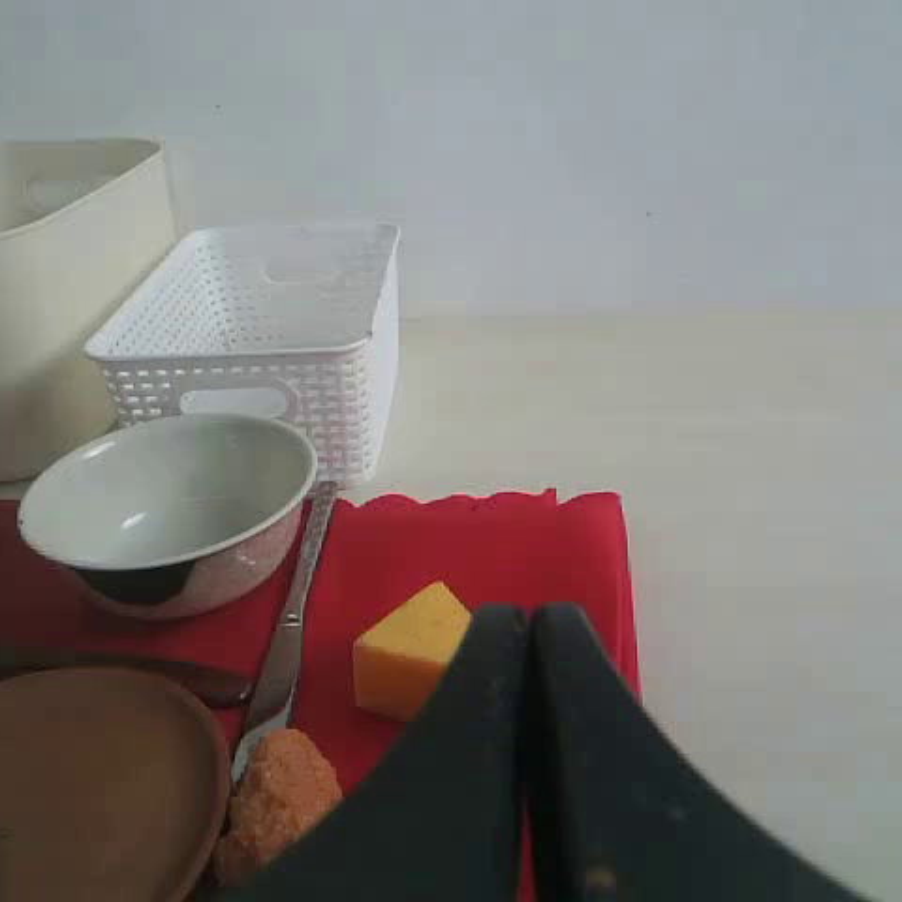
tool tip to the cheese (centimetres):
23.1
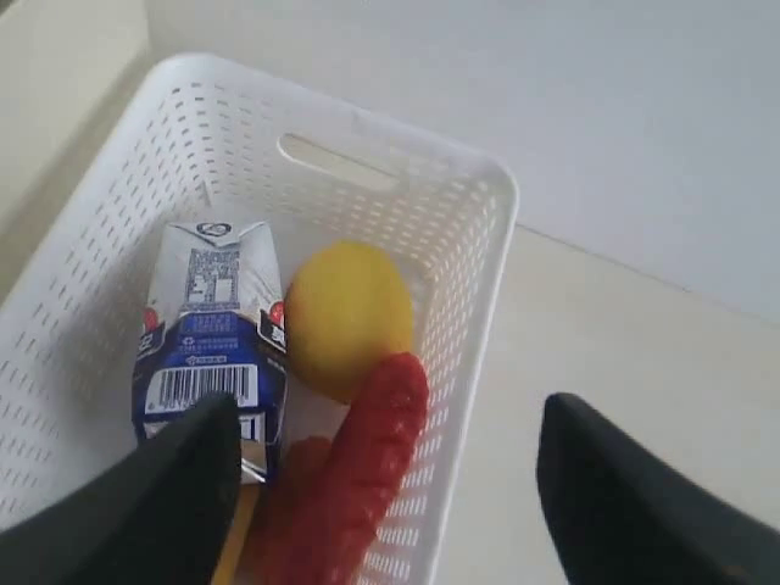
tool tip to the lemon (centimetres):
12.4
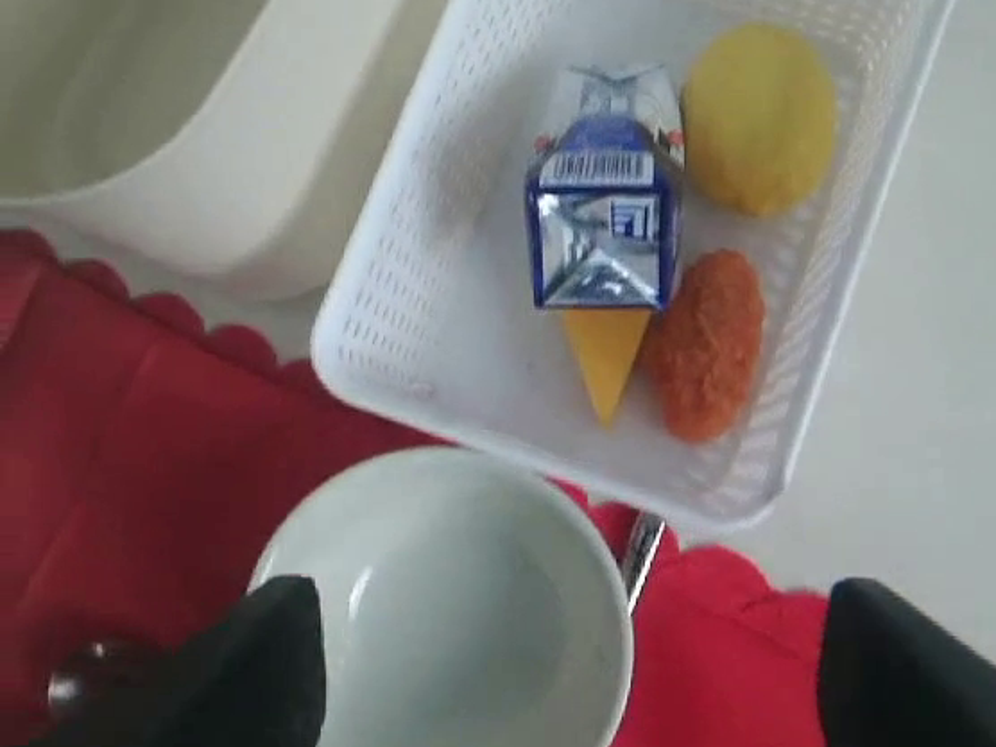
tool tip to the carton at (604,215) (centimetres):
17.4
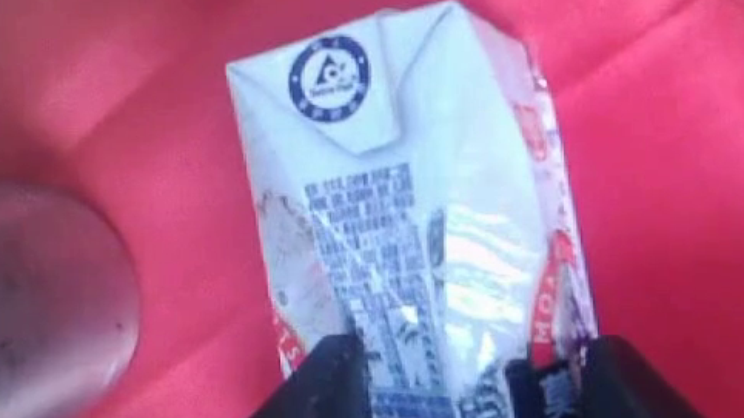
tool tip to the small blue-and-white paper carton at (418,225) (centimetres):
3.4
